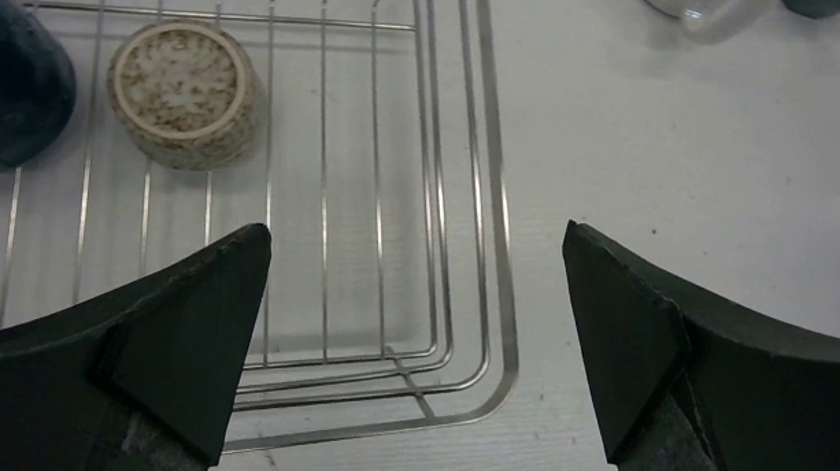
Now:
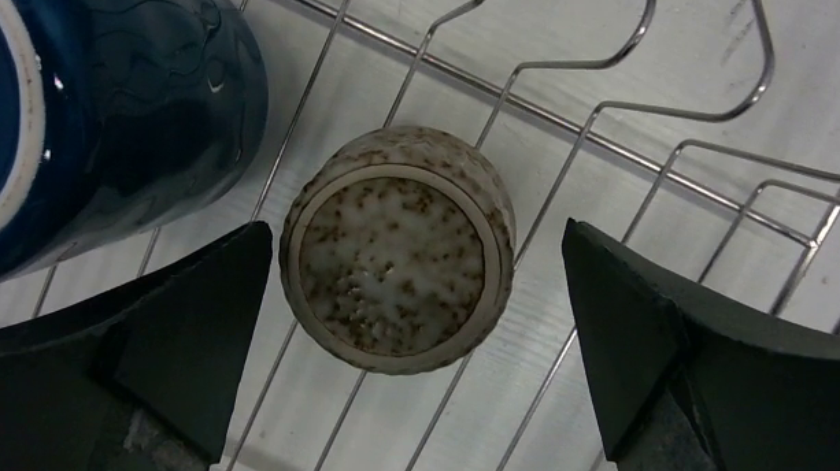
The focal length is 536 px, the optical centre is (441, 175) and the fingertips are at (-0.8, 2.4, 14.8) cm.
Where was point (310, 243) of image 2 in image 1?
[127, 85]
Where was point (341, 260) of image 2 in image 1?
[150, 91]
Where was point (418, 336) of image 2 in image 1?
[214, 113]
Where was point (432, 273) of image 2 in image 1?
[206, 77]
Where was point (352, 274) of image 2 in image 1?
[161, 97]
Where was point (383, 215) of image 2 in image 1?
[164, 58]
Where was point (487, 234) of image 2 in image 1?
[225, 42]
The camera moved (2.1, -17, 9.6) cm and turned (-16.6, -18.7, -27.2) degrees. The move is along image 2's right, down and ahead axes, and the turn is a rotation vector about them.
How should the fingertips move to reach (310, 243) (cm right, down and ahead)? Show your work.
Same point in image 1: (127, 85)
Lens distortion: small
Corrected for the turn = (127, 85) rotated by (16.6, 18.7, 27.2) degrees = (411, -163)
Disparity in y = -163 − 243 = -406 px
Pixels from centre = -163 − 175 = -338 px
Depth = (focal length × move down − pixels from centre × move ahead) / disparity = (536 × (-17) − (-338) × 9.6) / (-406) = (-9112 − (-3244.8)) / (-406) = -5867.2 / (-406) = 14.5 cm
Right of the camera = (x − centre x) × depth / focal length = (310 − 441) × 14.5 / 536 = -3.5 cm
Down from the camera = (y − centre y) × depth / focal length = (243 − 175) × 14.5 / 536 = 1.8 cm
Offset = (right, down, depth) − fingertips = (-3.5, 1.8, 14.5) − (-0.8, 2.4, 14.8) = (-2.7, -0.6, -0.3) cm
Between the fingers? maybe
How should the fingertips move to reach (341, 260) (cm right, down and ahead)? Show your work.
Same point in image 1: (150, 91)
Lens distortion: small
Corrected for the turn = (150, 91) rotated by (16.6, 18.7, 27.2) degrees = (428, -149)
Disparity in y = -149 − 260 = -409 px
Pixels from centre = -149 − 175 = -324 px
Depth = (focal length × move down − pixels from centre × move ahead) / disparity = (536 × (-17) − (-324) × 9.6) / (-409) = (-9112 − (-3110.4)) / (-409) = -6001.6 / (-409) = 14.7 cm
Right of the camera = (x − centre x) × depth / focal length = (341 − 441) × 14.7 / 536 = -2.7 cm
Down from the camera = (y − centre y) × depth / focal length = (260 − 175) × 14.7 / 536 = 2.3 cm
Offset = (right, down, depth) − fingertips = (-2.7, 2.3, 14.7) − (-0.8, 2.4, 14.8) = (-1.9, -0.1, -0.1) cm
Between the fingers? yes
